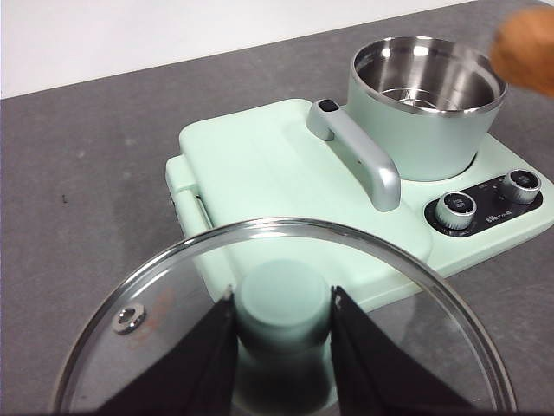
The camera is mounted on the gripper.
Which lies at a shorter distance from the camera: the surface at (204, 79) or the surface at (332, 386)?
surface at (332, 386)
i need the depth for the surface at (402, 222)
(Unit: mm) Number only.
337
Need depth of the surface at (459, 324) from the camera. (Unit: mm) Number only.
162
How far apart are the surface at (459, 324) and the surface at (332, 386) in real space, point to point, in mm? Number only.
71
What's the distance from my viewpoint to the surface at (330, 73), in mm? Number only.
687
